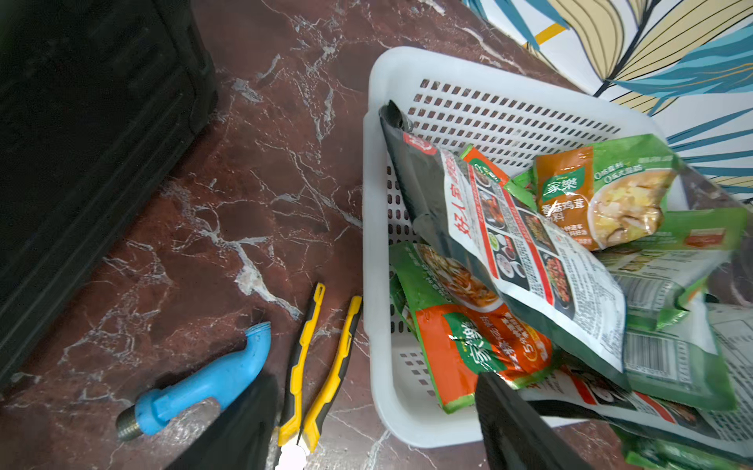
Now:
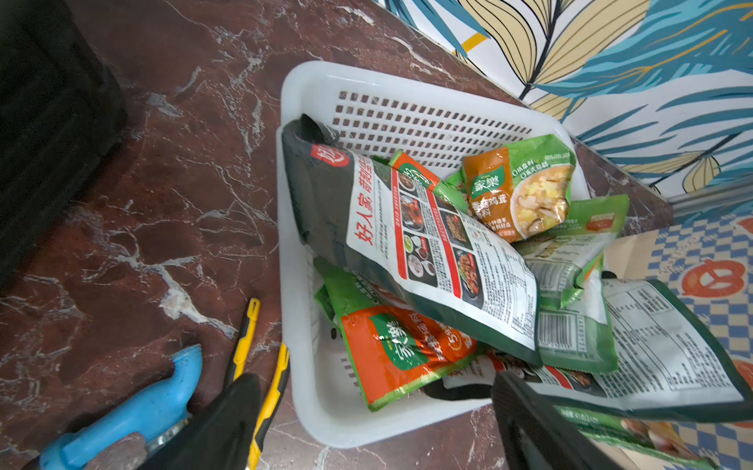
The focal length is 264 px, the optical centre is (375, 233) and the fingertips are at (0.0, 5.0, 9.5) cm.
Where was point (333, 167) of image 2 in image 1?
[425, 155]
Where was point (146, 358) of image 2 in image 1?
[221, 329]
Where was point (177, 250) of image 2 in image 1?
[252, 229]
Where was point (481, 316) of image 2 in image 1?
[572, 328]
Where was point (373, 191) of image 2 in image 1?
[460, 183]
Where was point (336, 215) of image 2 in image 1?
[434, 204]
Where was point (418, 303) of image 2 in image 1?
[512, 305]
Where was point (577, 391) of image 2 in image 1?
[682, 426]
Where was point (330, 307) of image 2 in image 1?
[402, 300]
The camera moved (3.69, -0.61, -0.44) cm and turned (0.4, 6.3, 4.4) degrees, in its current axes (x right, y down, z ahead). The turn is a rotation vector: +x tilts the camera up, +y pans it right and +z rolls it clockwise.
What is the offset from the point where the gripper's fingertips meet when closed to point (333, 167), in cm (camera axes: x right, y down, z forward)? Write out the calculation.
In image 1: (425, 155)
Lens distortion: small
Without the rotation = (425, 155) rotated by (-0.4, -6.3, -4.4) degrees = (389, 156)
Parallax in x = 389 − 333 = 56 px
Pixels from centre = 389 − 375 = 14 px
Depth = (focal length × move right − pixels from centre × move ahead) ÷ parallax = (264 × 3.69 − 14 × (-0.44)) ÷ 56 = (974.16 − (-6.16)) ÷ 56 = 980.32 ÷ 56 = 17.5 cm
Right of the camera ≈ -2.8 cm
Down from the camera ≈ -4.1 cm
From the fingertips = (right, down, depth) − fingertips = (-2.8, -4.1, 17.5) − (0.0, 5.0, 9.5) = (-2.8, -9.1, 8.0) cm
Between the fingers? no
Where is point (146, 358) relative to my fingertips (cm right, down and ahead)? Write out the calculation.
In image 1: (221, 329)
Lens distortion: small
Without the rotation = (221, 329) rotated by (-0.4, -6.3, -4.4) degrees = (188, 352)
Parallax in x = 188 − 146 = 42 px
Pixels from centre = 188 − 375 = -187 px
Depth = (focal length × move right − pixels from centre × move ahead) ÷ parallax = (264 × 3.69 − (-187) × (-0.44)) ÷ 42 = (974.16 − 82.28) ÷ 42 = 891.88 ÷ 42 = 21.2 cm
Right of the camera ≈ -18.5 cm
Down from the camera ≈ 9.4 cm
From the fingertips = (right, down, depth) − fingertips = (-18.5, 9.4, 21.2) − (0.0, 5.0, 9.5) = (-18.5, 4.4, 11.7) cm
Between the fingers? no
